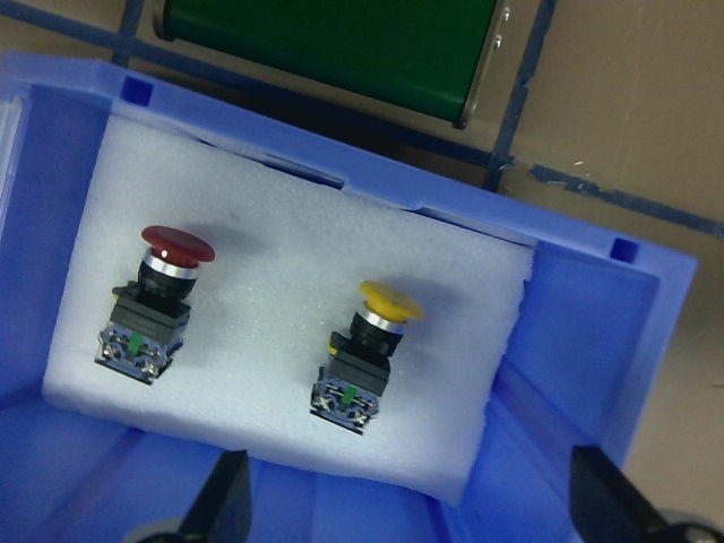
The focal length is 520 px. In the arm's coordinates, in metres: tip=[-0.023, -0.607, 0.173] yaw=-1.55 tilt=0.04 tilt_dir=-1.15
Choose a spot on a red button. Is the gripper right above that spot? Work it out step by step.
Red button: at (177, 248)
Spot straight below the gripper: (380, 357)
Gap right in the image ~ -0.105 m
Gap up in the image ~ 0.061 m
Image right, in the arm's axes = (cos(yaw), sin(yaw)) = (cos(-1.55), sin(-1.55)) = (0.021, -1.000)
Image up, in the arm's axes = (-sin(yaw), cos(yaw)) = (1.000, 0.021)
Move = gap right * image right + gap up * image up = -0.105 * (0.021, -1.000) + 0.061 * (1.000, 0.021) = (0.059, 0.106) m
New position = tip + move = (-0.023, -0.607) + (0.059, 0.106) = (0.036, -0.501) m
Distance to move = sqrt(0.059**2 + 0.106**2) = 0.121 m
Lined up (within 0.02 m)? 0.121 >= 0.02, so no
